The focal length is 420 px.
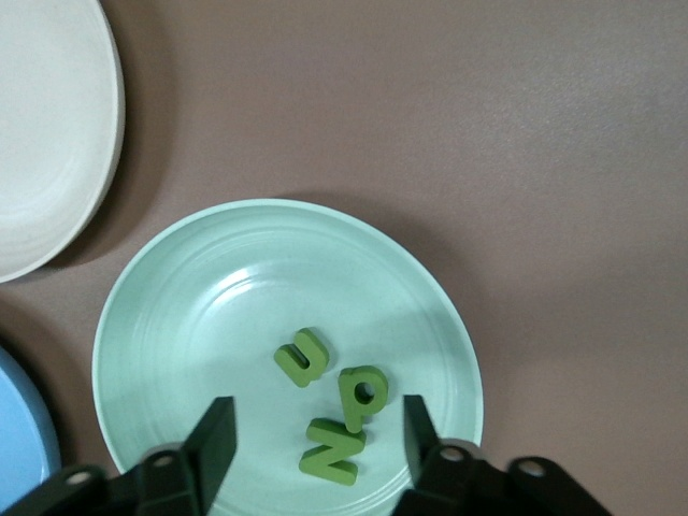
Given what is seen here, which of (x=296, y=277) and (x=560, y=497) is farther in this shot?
(x=296, y=277)

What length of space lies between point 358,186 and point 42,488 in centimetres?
16.3

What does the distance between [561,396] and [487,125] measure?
0.139 m

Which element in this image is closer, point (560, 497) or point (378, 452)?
point (560, 497)

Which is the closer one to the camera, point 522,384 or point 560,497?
point 560,497

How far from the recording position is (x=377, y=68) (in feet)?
0.651

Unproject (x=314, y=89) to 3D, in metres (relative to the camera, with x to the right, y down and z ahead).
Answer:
(-0.016, -0.084, 0.205)

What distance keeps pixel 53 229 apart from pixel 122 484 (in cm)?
17.1

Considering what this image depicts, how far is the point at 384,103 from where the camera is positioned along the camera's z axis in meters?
0.201

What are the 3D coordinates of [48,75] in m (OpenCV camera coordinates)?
(-0.158, -0.098, 0.218)

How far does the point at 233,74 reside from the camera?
0.688 feet

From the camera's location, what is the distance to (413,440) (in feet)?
0.440

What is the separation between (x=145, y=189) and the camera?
0.743ft

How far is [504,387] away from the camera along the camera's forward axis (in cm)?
21.2

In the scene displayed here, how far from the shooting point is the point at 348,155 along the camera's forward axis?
0.679ft

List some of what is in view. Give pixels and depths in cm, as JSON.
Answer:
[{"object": "beige plate", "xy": [42, 128], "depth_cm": 22.4}, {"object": "pale green plate", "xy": [194, 324], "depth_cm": 22.8}]

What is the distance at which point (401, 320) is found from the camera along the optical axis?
20.7 centimetres

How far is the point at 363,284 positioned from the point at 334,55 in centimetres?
11.3
